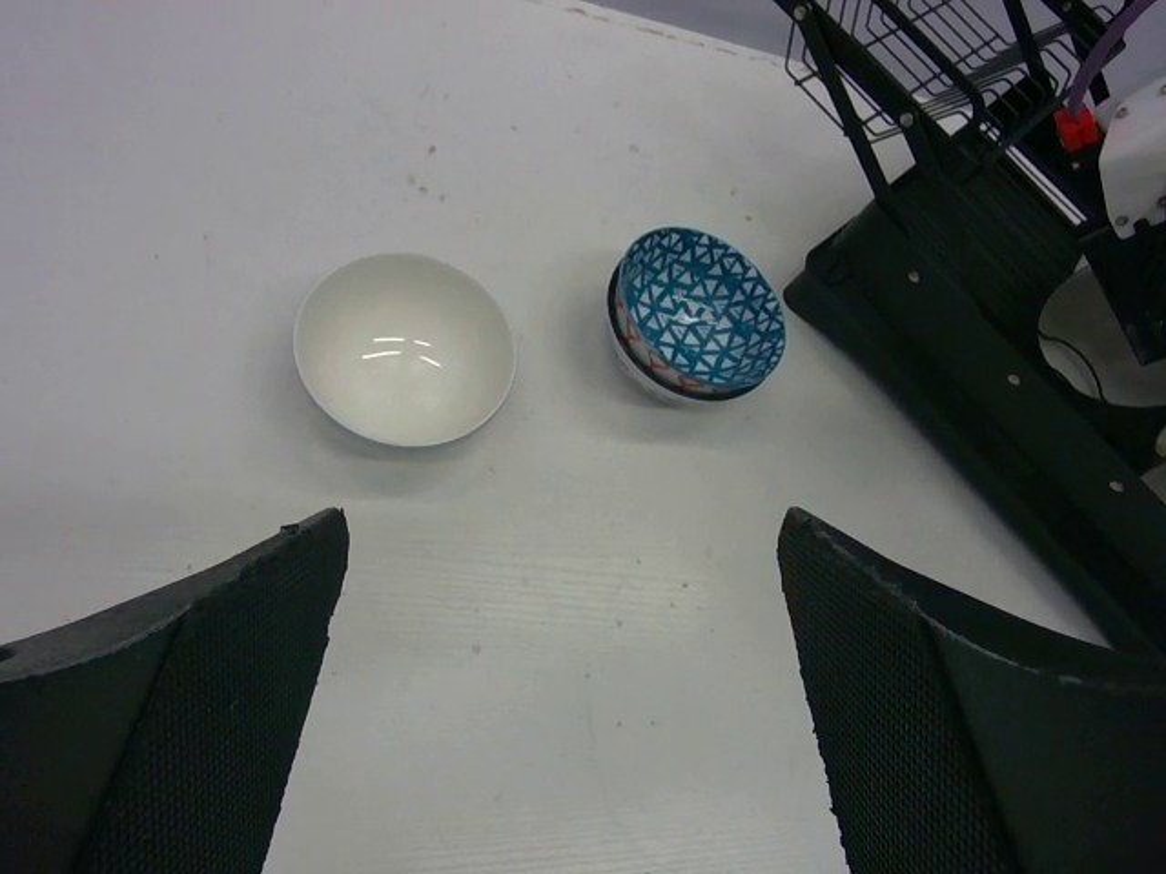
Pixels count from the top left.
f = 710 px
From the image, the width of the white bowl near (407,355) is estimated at twelve centimetres.
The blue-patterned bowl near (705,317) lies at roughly forty-nine centimetres from the camera.
